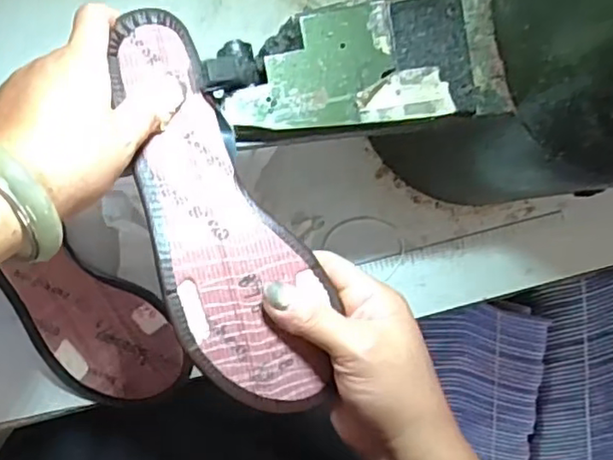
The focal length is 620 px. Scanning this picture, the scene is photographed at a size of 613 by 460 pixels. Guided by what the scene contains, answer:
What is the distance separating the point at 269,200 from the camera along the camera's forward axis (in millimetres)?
565

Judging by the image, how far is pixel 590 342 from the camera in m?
1.236

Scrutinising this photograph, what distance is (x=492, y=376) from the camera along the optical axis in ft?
3.782

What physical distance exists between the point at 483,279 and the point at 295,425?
0.257 metres

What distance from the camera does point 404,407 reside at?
327 millimetres

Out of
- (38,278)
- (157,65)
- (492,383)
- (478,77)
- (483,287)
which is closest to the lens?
(157,65)

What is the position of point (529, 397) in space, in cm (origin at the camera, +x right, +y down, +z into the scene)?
(38.0, 30.1, 116.4)

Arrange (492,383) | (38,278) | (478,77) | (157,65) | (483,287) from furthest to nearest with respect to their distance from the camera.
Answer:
(492,383), (483,287), (38,278), (478,77), (157,65)

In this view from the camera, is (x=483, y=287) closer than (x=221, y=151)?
No

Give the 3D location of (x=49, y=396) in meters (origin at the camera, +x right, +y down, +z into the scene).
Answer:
(-0.224, 0.146, 0.501)

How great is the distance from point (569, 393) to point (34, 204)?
3.803 ft

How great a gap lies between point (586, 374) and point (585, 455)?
0.483 feet

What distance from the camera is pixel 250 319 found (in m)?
0.339

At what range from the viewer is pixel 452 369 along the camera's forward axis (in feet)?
3.762

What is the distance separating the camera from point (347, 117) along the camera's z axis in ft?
1.296

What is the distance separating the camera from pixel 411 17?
409mm

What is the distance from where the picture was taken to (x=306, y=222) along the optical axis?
0.577 metres

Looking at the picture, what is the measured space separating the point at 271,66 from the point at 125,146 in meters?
0.114

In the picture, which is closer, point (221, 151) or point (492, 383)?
point (221, 151)

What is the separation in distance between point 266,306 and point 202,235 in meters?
0.052

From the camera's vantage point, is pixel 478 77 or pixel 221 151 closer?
pixel 221 151

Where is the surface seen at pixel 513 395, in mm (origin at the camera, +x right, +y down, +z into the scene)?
(352, 298, 1160)

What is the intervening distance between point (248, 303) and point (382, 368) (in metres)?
0.078
